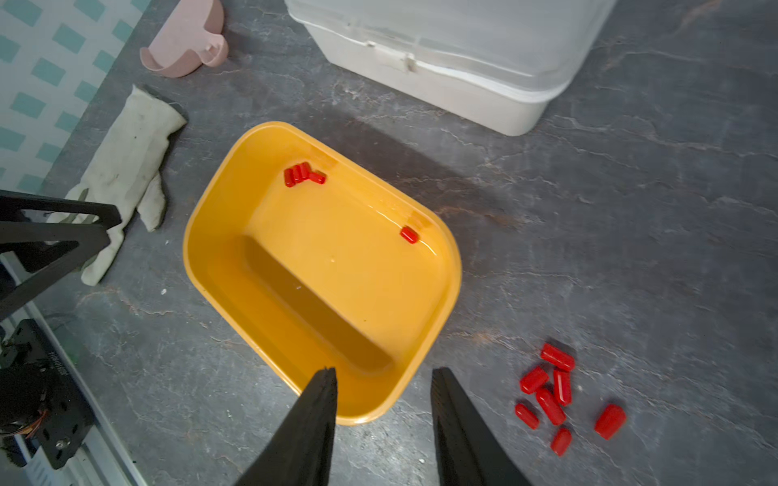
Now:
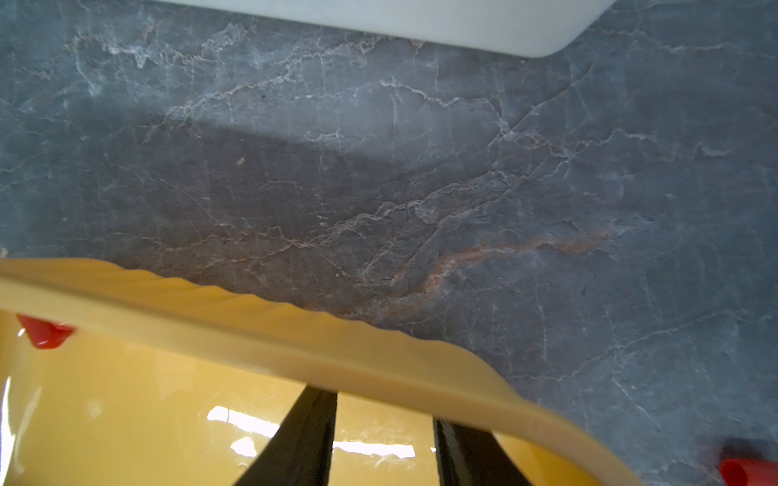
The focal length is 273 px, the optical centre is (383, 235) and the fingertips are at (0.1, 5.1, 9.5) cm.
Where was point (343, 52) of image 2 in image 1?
[430, 113]
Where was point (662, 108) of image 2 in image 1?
[564, 173]
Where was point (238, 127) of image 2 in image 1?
[379, 130]
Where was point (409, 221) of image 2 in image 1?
[432, 186]
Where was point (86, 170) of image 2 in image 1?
[320, 130]
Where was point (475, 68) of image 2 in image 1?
[482, 133]
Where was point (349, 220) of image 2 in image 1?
[409, 178]
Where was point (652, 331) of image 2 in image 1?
[527, 271]
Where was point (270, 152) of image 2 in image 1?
[388, 143]
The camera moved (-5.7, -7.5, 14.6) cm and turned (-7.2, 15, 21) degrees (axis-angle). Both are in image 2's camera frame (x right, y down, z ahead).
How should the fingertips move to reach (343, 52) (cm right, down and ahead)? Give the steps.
Match in image 1: (430, 113)
Lens distortion: small, but non-square pixels can throw off triangulation
Estimated depth ≈ 12.0 cm
Right of the camera ≈ -1.7 cm
Down from the camera ≈ -7.5 cm
From the fingertips = (right, down, depth) − fingertips = (-1.7, -7.5, 12.0) − (0.1, 5.1, 9.5) = (-1.8, -12.6, 2.5) cm
Would the fingertips close on that exact spot? no
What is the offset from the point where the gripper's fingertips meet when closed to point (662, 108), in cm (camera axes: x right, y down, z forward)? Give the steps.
Match in image 1: (564, 173)
Lens distortion: small
Corrected for the turn = (564, 173) rotated by (7.2, -15, -21) degrees = (445, 100)
Shift in x = 445 − 662 = -217 px
Pixels from centre = 445 − 383 = 62 px
Depth = (focal length × move right − pixels from centre × move ahead) ÷ shift = (273 × (-5.7) − 62 × 14.6) ÷ (-217) = (-1556.1 − 905.2) ÷ (-217) = -2461.3 ÷ (-217) = 11.3 cm
Right of the camera ≈ 11.6 cm
Down from the camera ≈ -4.9 cm
From the fingertips = (right, down, depth) − fingertips = (11.6, -4.9, 11.3) − (0.1, 5.1, 9.5) = (11.5, -10.0, 1.8) cm
Would the fingertips close on that exact spot? no
